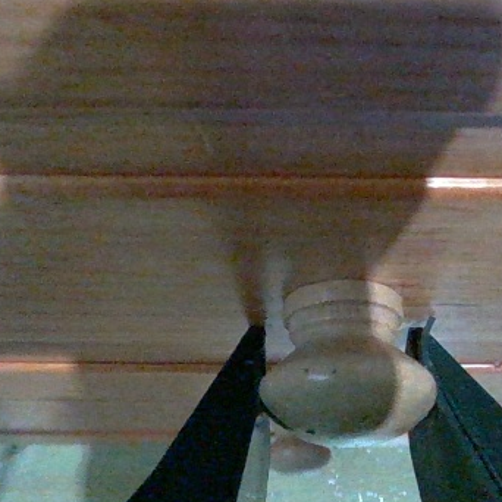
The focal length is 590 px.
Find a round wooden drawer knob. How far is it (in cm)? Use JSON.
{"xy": [345, 379], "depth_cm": 7.5}
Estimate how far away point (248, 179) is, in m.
0.063
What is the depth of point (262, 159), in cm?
6.1
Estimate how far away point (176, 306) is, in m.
0.090
